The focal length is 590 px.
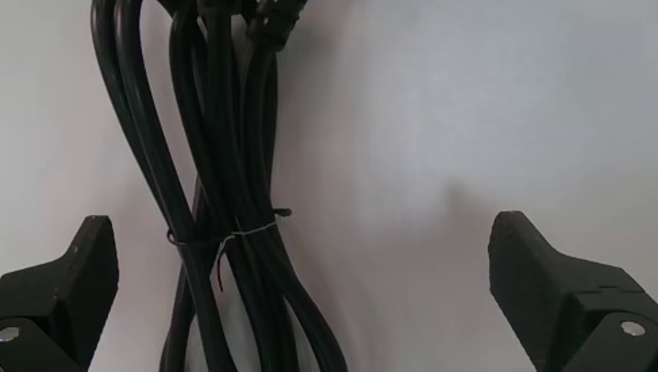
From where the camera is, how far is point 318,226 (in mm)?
189

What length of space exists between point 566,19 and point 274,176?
102mm

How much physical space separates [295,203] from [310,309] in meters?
0.035

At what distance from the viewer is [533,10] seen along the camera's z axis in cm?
18.9

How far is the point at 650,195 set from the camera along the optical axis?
7.75 inches

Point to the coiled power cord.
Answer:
[231,276]

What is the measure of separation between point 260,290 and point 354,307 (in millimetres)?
38

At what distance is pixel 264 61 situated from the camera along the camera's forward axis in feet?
0.532

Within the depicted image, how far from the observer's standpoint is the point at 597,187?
7.69 inches

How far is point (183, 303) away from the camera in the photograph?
0.577 ft

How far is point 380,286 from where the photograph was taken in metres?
0.192

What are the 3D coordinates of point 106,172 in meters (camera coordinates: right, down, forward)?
(-0.071, -0.004, 0.181)

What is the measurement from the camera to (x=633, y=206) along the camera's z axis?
197 millimetres

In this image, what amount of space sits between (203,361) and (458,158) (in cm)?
10.4

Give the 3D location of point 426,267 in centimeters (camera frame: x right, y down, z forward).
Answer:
(3.1, 2.6, 19.2)
